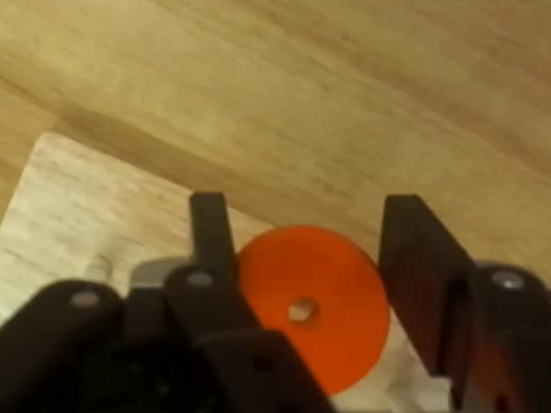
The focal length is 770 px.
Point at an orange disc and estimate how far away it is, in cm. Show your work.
Location: (313, 288)
Endpoints: (262, 234), (378, 358)
Size in the image = √((378 − 262)² + (358 − 234)²) = 170 px
Actual size ≈ 3.7 cm
Depth = focal length × actual size ÷ size in the image = 770 × 3.7 ÷ 170 = 16.8 cm
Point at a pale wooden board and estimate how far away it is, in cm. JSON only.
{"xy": [98, 214], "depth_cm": 19.4}
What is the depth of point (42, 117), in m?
0.20
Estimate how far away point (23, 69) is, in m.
0.20
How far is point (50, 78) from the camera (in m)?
0.20
